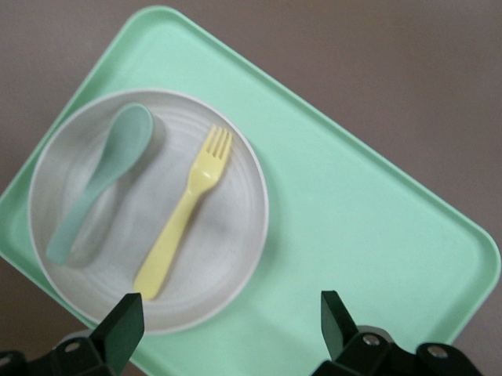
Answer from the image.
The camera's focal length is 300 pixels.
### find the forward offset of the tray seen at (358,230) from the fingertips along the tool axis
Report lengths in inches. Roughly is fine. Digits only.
4

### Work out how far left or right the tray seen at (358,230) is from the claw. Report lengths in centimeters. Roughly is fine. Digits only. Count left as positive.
-10

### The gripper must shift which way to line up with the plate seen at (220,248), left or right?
left

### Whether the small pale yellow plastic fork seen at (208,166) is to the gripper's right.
No.

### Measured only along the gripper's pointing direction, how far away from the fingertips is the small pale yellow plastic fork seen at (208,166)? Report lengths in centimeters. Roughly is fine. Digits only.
10

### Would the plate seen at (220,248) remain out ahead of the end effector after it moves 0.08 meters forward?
Yes.

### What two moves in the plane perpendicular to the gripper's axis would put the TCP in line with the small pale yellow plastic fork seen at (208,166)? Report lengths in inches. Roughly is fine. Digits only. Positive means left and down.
[1, -3]

